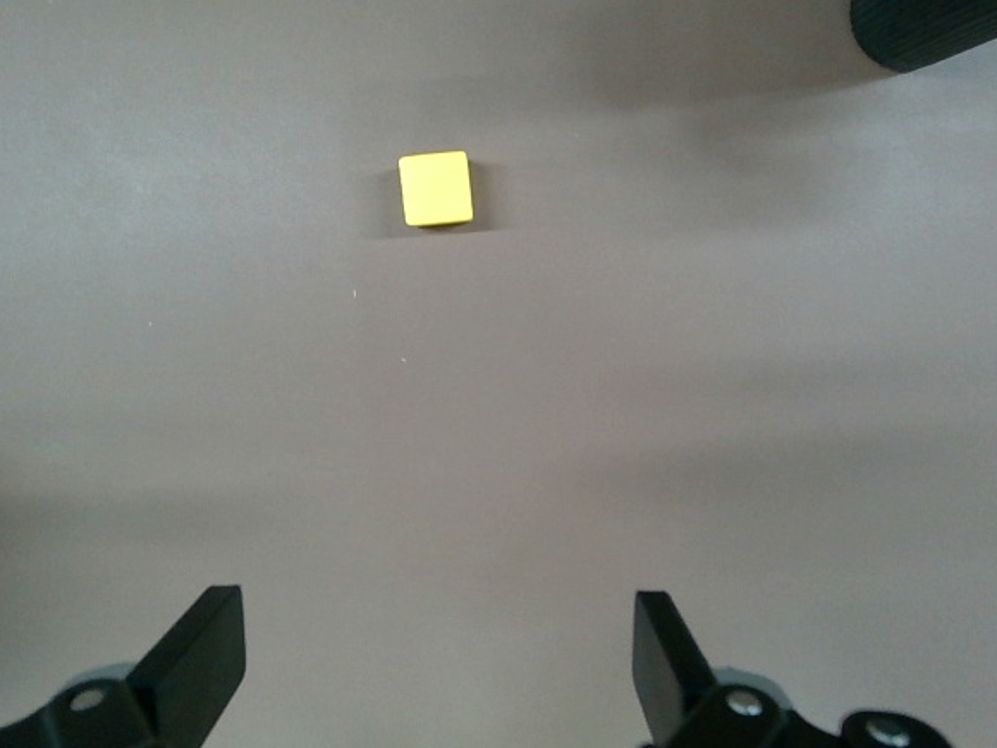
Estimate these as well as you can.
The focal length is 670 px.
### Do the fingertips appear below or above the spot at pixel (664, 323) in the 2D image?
below

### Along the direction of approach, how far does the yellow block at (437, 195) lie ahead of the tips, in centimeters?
34.4 centimeters

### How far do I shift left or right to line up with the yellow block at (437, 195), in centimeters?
left by 2.4 centimeters

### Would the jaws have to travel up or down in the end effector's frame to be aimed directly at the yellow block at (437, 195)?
up

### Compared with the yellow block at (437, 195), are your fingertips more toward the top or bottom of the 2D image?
bottom

